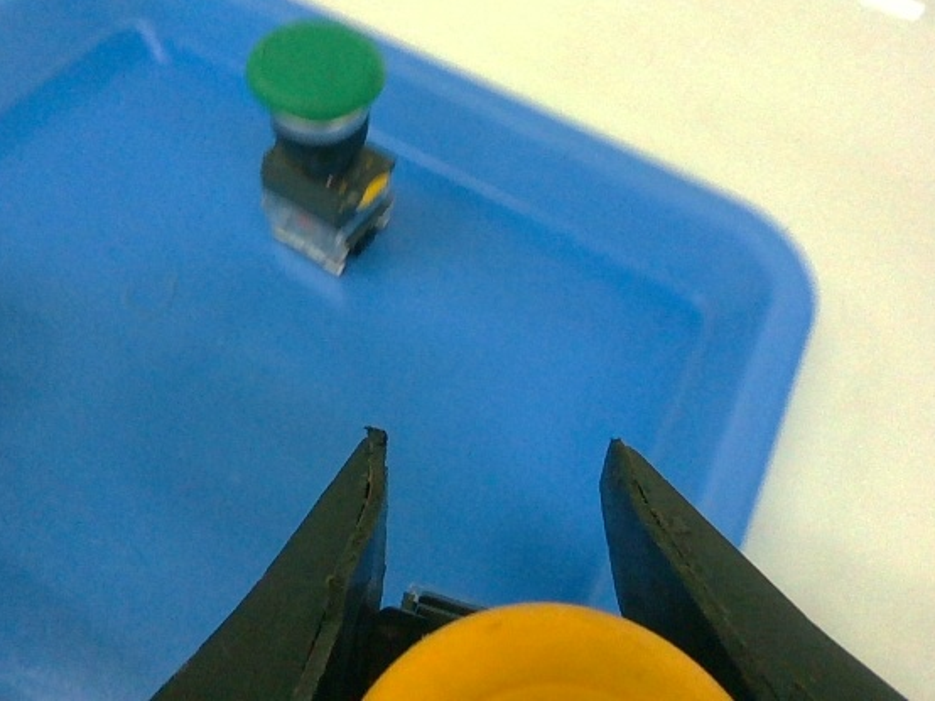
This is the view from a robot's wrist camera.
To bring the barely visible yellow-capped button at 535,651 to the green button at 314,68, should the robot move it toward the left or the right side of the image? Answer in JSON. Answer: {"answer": "left"}
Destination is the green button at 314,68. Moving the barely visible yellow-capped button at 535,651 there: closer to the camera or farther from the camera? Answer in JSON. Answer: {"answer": "farther"}
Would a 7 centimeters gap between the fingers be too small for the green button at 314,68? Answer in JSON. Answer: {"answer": false}
